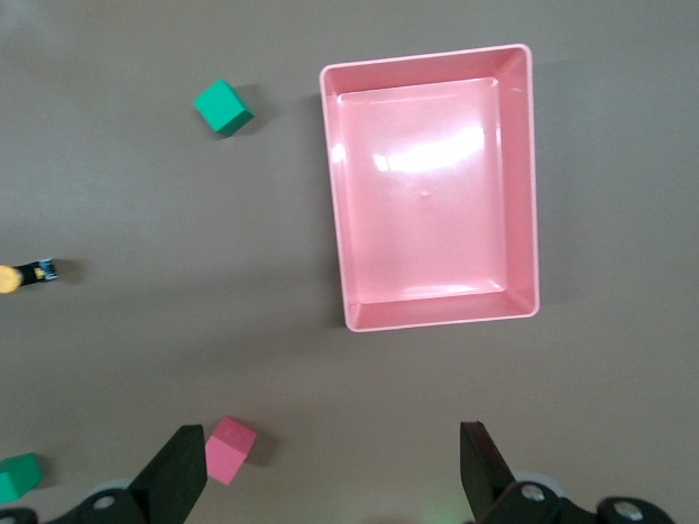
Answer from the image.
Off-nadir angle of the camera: 10 deg
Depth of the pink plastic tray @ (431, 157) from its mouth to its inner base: 0.09 m
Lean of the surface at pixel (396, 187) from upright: 90 deg
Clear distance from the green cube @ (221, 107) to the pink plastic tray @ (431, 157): 0.10 m
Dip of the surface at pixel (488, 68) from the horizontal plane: 86 deg
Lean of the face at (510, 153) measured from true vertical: 6 deg
